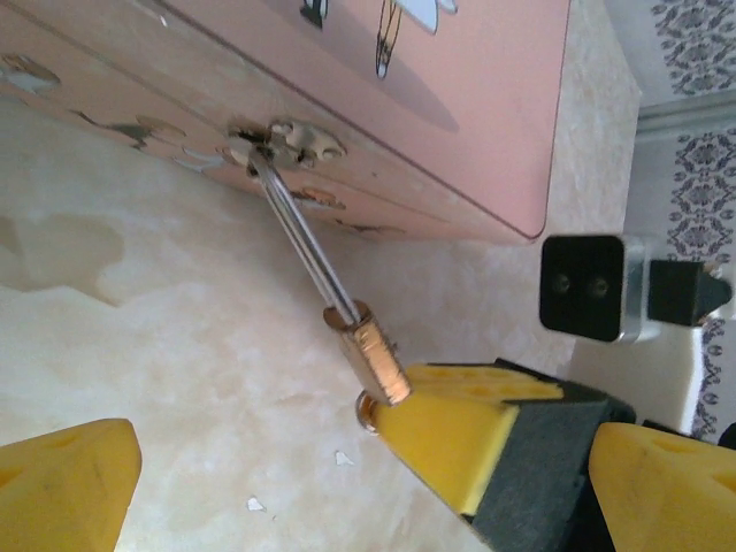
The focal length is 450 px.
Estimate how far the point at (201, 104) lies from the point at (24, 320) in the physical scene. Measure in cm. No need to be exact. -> roughly 9 cm
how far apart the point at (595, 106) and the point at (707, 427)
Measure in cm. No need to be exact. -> roughly 40 cm
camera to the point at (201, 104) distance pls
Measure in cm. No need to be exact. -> roughly 11 cm
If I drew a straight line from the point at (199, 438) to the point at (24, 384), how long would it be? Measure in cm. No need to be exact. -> roughly 6 cm
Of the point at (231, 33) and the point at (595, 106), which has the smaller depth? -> the point at (231, 33)
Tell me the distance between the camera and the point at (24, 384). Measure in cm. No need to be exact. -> roughly 13 cm
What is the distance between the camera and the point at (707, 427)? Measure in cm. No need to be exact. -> roughly 53 cm
